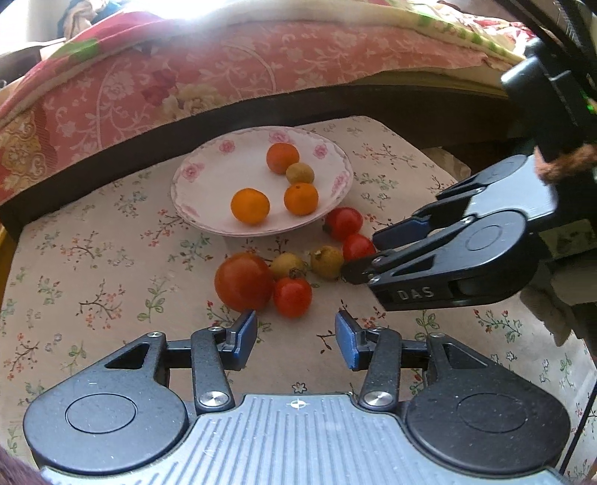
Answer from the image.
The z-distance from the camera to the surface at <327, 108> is 389 mm.
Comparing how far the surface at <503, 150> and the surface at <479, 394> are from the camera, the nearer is the surface at <479, 394>.
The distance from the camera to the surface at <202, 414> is 58 mm.
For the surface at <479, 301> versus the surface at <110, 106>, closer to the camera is the surface at <479, 301>.
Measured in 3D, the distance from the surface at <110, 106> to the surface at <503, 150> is 1216 mm.
